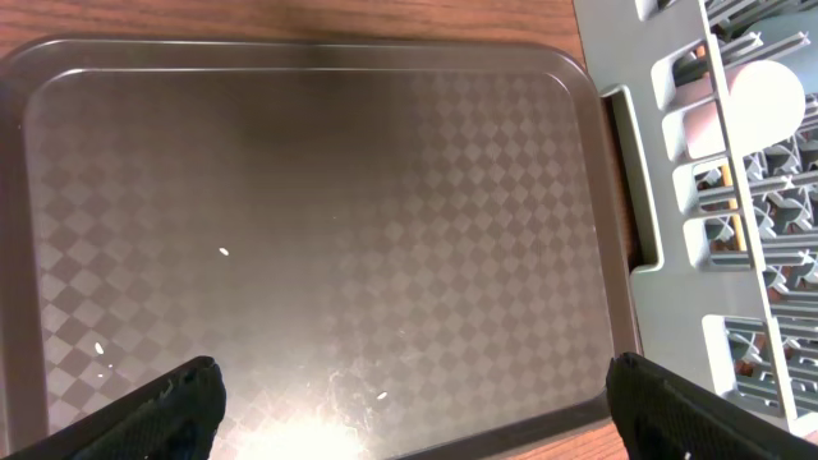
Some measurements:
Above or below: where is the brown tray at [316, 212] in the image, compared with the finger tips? Above.
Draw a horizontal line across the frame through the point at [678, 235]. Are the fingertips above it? No.
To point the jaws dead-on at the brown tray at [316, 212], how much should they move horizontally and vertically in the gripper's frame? Left: 2.5 inches, down: 1.6 inches.
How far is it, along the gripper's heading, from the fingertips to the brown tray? Approx. 7.2 inches.
